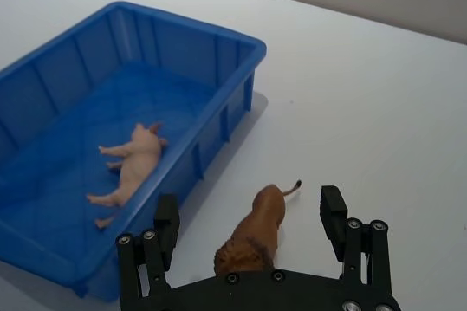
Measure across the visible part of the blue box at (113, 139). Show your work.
True size ~ 18.0 cm
Edge pixels: (9, 66), (189, 193)
Size in pixels = sqrt((189 - 9)**2 + (193 - 66)**2) = 220 px
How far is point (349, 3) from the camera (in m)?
0.503
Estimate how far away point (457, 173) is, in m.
0.304
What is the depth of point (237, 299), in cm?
10.5
